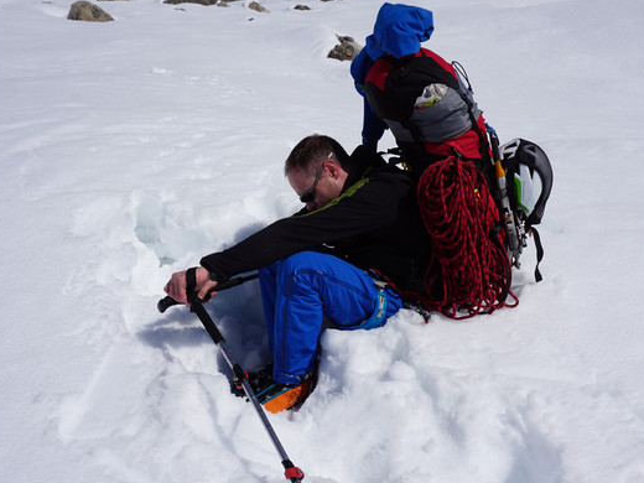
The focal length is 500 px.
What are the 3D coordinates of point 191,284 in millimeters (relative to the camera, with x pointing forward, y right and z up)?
(2021, -523, -172)

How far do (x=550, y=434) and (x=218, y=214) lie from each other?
2.22m

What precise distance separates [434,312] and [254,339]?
99 centimetres

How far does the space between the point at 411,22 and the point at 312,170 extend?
2.55 ft

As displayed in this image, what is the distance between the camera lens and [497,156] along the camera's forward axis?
7.45 feet

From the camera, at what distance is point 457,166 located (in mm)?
2082

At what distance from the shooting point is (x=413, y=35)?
2173 millimetres

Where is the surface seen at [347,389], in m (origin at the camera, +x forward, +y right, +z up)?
(1.96, 0.10, -0.59)

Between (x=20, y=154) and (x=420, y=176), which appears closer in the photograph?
(x=420, y=176)

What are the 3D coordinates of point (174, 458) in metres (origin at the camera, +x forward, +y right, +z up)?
(1.54, -0.45, -0.66)

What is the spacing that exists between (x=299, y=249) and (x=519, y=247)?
106 centimetres

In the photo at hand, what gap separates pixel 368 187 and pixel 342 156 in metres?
0.33

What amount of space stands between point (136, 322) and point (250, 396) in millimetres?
805

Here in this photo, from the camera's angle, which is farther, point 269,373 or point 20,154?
point 20,154

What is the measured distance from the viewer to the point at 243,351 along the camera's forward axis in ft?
8.57

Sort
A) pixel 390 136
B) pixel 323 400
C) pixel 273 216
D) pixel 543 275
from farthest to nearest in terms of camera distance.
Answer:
pixel 390 136, pixel 273 216, pixel 543 275, pixel 323 400

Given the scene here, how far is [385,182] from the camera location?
7.06 feet

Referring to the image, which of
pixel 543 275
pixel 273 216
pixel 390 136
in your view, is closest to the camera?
pixel 543 275

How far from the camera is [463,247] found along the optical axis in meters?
2.12

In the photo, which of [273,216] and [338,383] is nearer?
[338,383]

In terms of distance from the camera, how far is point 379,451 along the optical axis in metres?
1.72

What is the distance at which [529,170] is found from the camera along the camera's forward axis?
2.28 m

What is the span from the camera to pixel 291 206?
10.9 feet
